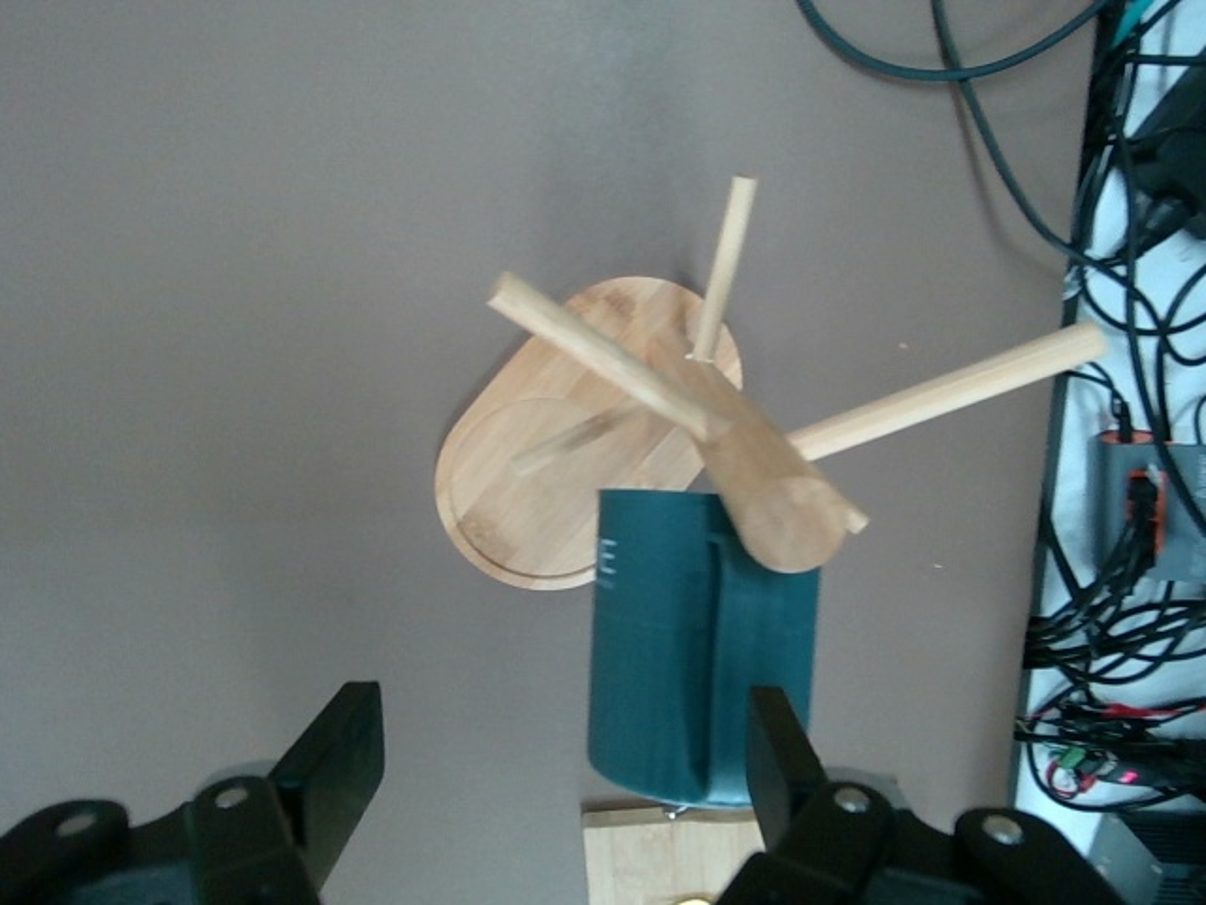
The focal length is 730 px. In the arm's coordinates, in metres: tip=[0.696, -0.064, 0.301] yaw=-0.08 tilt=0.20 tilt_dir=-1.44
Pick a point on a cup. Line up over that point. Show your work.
Cup: at (698, 643)
Where the gripper would land: (569, 429)
Offset right in the picture ~ 0.040 m
Offset up in the picture ~ -0.007 m
Picture right, in the arm's axes = (cos(yaw), sin(yaw)) = (cos(-0.08), sin(-0.08)) = (0.997, -0.080)
Picture up, in the arm's axes = (-sin(yaw), cos(yaw)) = (0.080, 0.997)
Move = offset right * picture right + offset up * picture up = 0.040 * (0.997, -0.080) + (-0.007) * (0.080, 0.997) = (0.039, -0.010) m
Goal = tip + move = (0.696, -0.064) + (0.039, -0.010) = (0.735, -0.074) m
Distance to move = sqrt(0.039**2 + (-0.010)**2) = 0.040 m
Lined up already (within 0.02 m)? 0.040 >= 0.02, so no
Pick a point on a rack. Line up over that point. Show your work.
Rack: at (549, 474)
Where the gripper would land: (569, 429)
Offset right in the picture ~ -0.014 m
Offset up in the picture ~ -0.029 m
Picture right, in the arm's axes = (cos(yaw), sin(yaw)) = (cos(-0.08), sin(-0.08)) = (0.997, -0.080)
Picture up, in the arm's axes = (-sin(yaw), cos(yaw)) = (0.080, 0.997)
Move = offset right * picture right + offset up * picture up = -0.014 * (0.997, -0.080) + (-0.029) * (0.080, 0.997) = (-0.016, -0.028) m
Goal = tip + move = (0.696, -0.064) + (-0.016, -0.028) = (0.680, -0.092) m
Distance to move = sqrt((-0.016)**2 + (-0.028)**2) = 0.032 m
Lined up already (within 0.02 m)? 0.032 >= 0.02, so no
